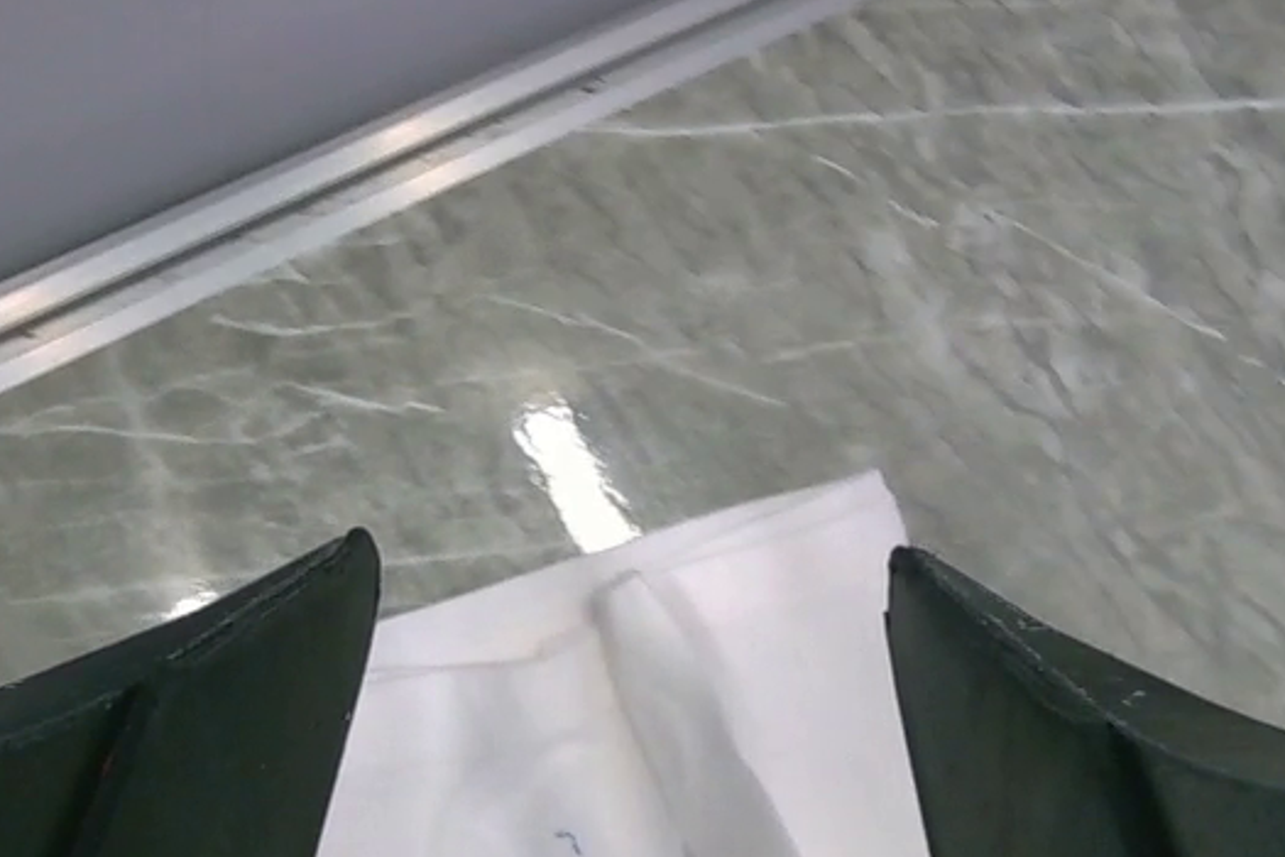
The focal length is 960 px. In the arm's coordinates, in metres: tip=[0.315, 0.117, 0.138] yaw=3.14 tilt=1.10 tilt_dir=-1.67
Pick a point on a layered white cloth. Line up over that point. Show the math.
Layered white cloth: pixel (625, 811)
Where the gripper would land: (564, 606)
Error right in the picture: about 0.018 m
Error up in the picture: about -0.056 m
Picture right, in the arm's axes = (cos(yaw), sin(yaw)) = (cos(3.14), sin(3.14)) = (-1.000, 0.002)
Picture up, in the arm's axes = (-sin(yaw), cos(yaw)) = (-0.002, -1.000)
Move = error right * picture right + error up * picture up = 0.018 * (-1.000, 0.002) + (-0.056) * (-0.002, -1.000) = (-0.018, 0.056) m
Goal = tip + move = (0.315, 0.117) + (-0.018, 0.056) = (0.297, 0.173) m
Distance to move = sqrt((-0.018)^2 + 0.056^2) = 0.059 m
Lined up already (within 0.02 m)? 0.059 >= 0.02, so no
